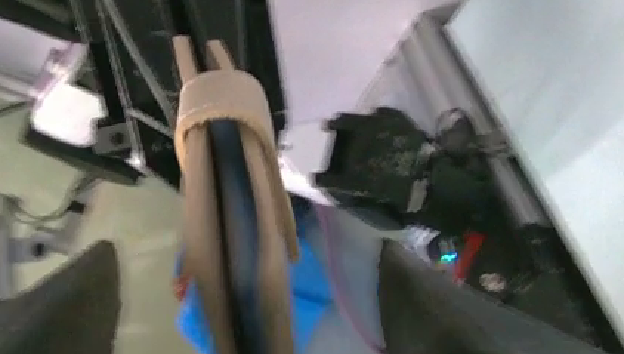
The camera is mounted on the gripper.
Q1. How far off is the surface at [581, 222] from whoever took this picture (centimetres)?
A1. 47.4 cm

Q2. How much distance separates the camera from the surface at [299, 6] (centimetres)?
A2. 78.4 cm

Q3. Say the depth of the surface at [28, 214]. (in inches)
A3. 35.5 in

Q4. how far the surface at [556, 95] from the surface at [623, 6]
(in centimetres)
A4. 8.1 cm

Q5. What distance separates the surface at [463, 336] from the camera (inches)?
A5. 3.6 in

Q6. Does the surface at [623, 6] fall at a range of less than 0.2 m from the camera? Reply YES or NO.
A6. NO

